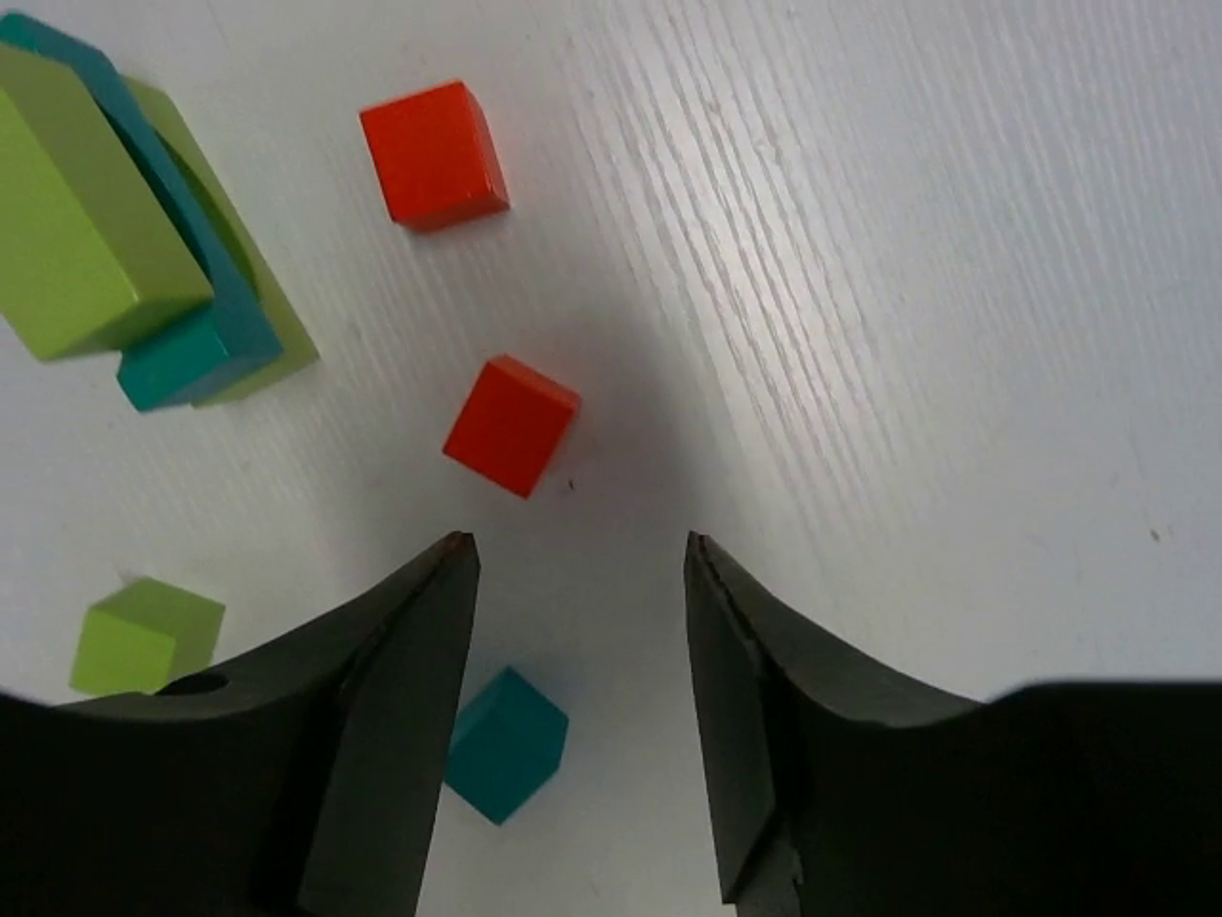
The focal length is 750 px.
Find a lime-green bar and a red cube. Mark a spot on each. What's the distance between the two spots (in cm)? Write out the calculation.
Lime-green bar: pixel (100, 272), depth ≈ 13.1 cm
Red cube: pixel (516, 419), depth ≈ 17.8 cm
Difference in the image plane ≈ 7.2 cm
Depth difference = 17.8 - 13.1 = 4.7 cm
Straight-line distance = √(difference in the image plane² + depth difference²) = √(7.2² + 4.7²) = 8.6 cm
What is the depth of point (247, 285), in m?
0.172
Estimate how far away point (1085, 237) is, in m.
0.185
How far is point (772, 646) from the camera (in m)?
0.090
